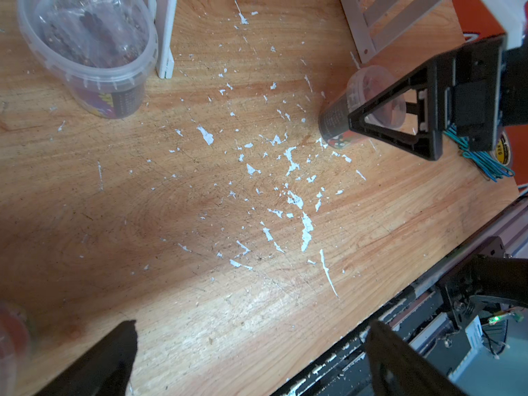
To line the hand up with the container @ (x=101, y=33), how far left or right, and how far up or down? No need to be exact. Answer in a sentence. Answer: That's 9 cm to the left and 11 cm up.
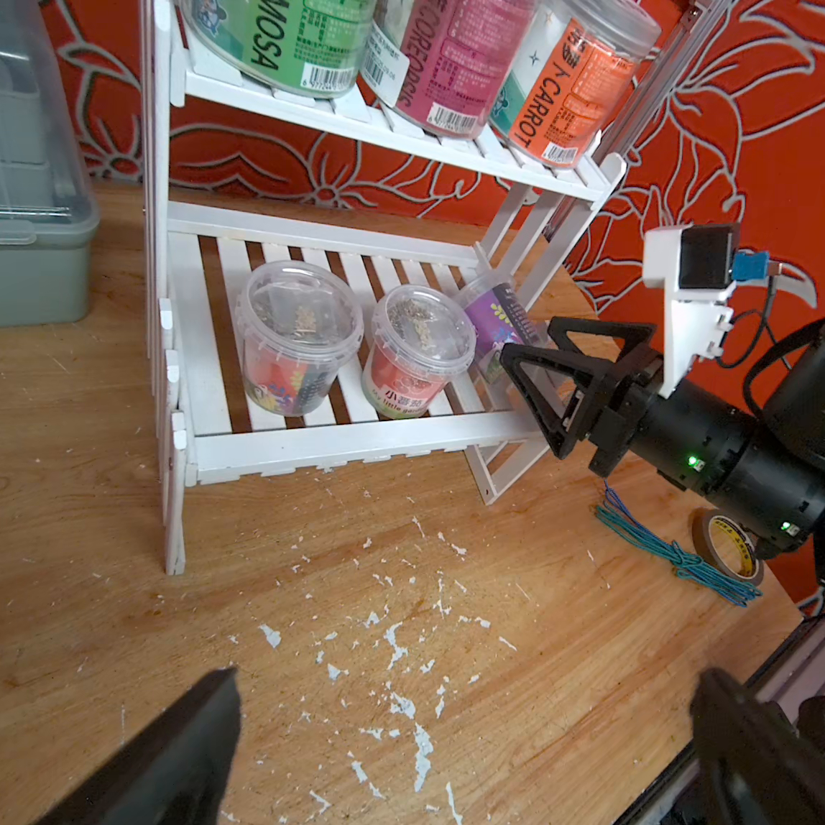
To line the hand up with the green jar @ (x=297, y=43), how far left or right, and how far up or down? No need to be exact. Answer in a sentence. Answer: That's 7 cm to the left and 13 cm up.
